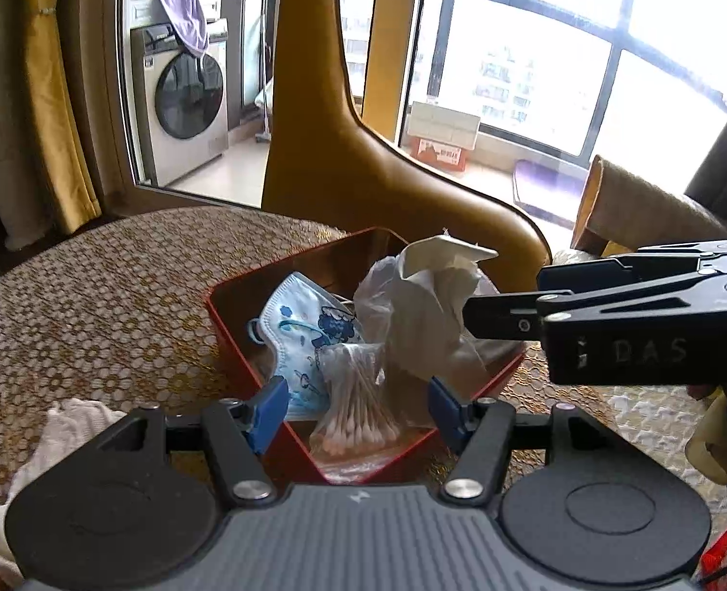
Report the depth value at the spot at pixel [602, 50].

The image puts the spot at pixel [602, 50] at a depth of 146.1 centimetres.

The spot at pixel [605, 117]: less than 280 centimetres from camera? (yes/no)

Yes

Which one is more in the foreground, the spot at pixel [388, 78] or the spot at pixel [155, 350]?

Looking at the spot at pixel [388, 78] and the spot at pixel [155, 350], the camera sits closer to the spot at pixel [155, 350].

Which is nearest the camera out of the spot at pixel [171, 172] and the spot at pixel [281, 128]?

When the spot at pixel [171, 172] and the spot at pixel [281, 128] are compared by distance to the camera, the closer is the spot at pixel [281, 128].

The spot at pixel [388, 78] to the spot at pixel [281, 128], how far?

The vector from the spot at pixel [388, 78] to the spot at pixel [281, 128] has a length of 30.0 centimetres.

